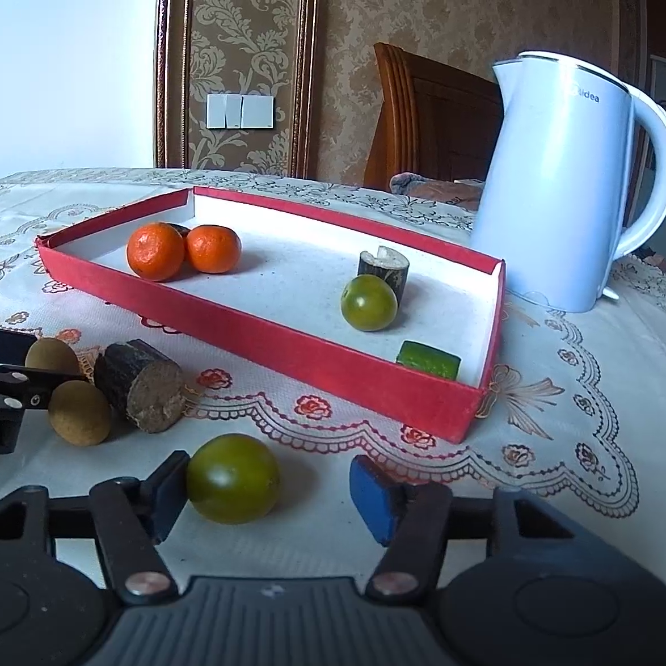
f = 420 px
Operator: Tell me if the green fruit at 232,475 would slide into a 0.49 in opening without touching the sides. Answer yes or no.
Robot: No.
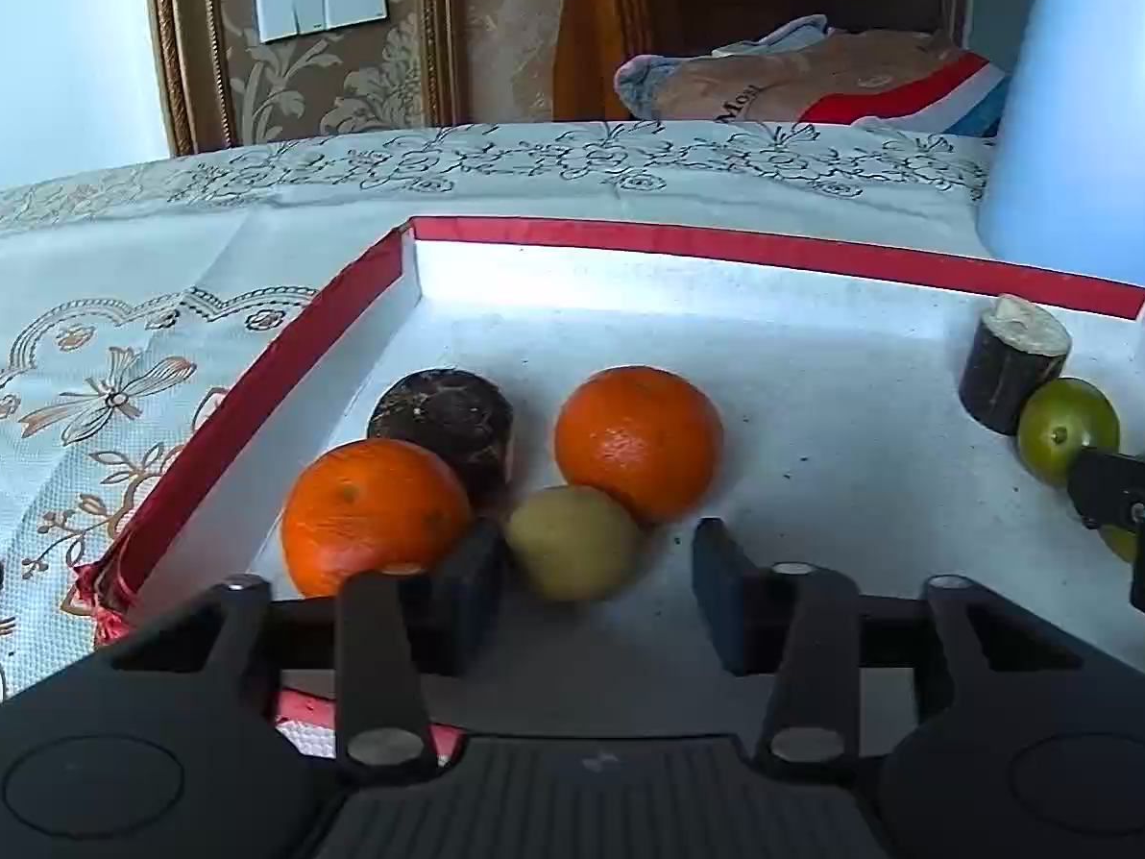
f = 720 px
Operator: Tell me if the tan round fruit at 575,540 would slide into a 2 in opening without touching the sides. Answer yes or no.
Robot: Yes.
